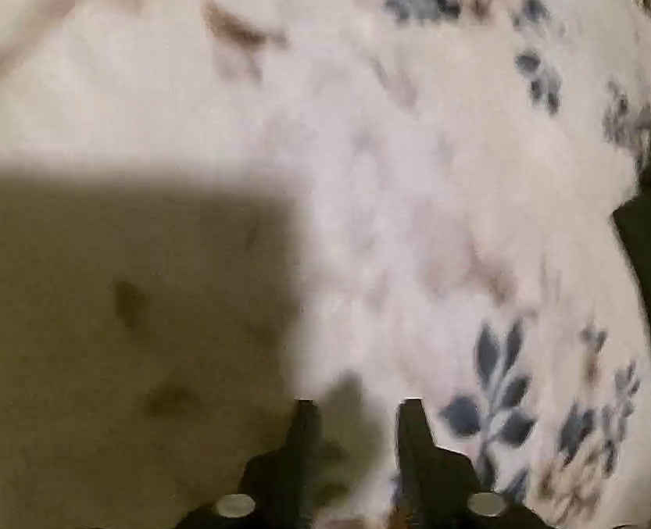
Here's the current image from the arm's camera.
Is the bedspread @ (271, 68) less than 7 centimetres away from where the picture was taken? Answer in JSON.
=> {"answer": false}
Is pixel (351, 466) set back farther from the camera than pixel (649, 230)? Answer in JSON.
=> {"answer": false}
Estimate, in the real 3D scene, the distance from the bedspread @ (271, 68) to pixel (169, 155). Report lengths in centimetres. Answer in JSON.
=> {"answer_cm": 4.8}
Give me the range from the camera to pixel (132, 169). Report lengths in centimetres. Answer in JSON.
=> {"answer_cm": 12.3}
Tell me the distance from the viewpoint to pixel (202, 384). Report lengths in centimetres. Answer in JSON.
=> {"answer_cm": 12.7}
